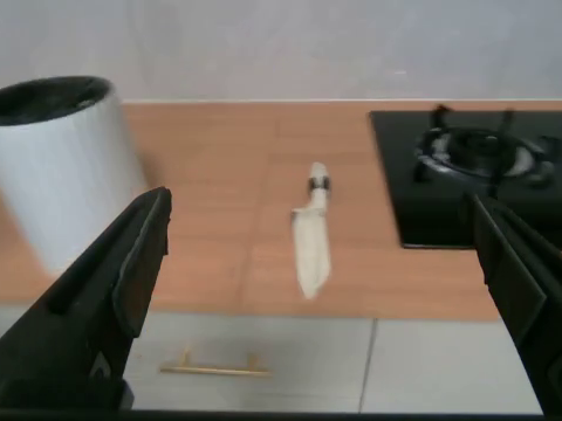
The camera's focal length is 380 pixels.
In this image, the depth of the holder at column 64, row 164 is roughly 382 millimeters.
A string stretched from the holder at column 64, row 164 to the knife at column 313, row 237 would measure 288 millimeters.
As far as I can tell, the knife at column 313, row 237 is 492 millimeters from the camera.
